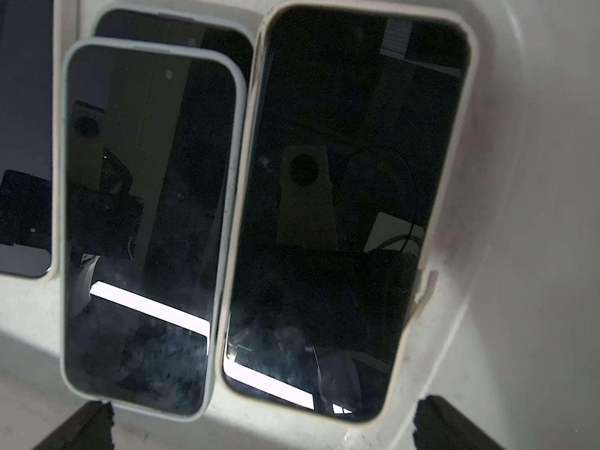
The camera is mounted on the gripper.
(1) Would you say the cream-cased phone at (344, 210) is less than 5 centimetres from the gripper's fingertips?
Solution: no
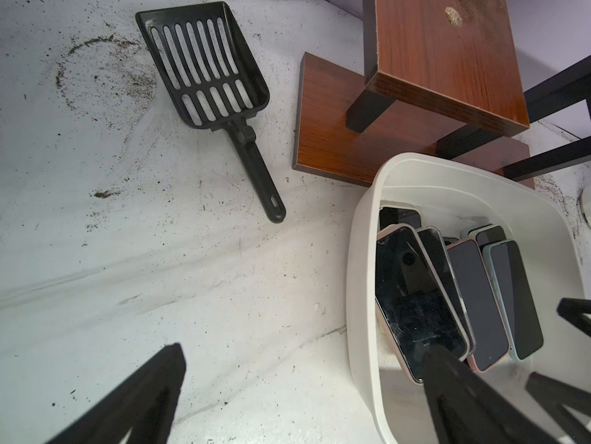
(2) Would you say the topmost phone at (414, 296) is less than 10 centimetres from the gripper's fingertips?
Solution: no
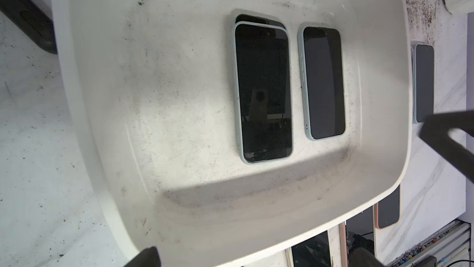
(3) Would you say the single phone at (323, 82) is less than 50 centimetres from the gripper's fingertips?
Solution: yes
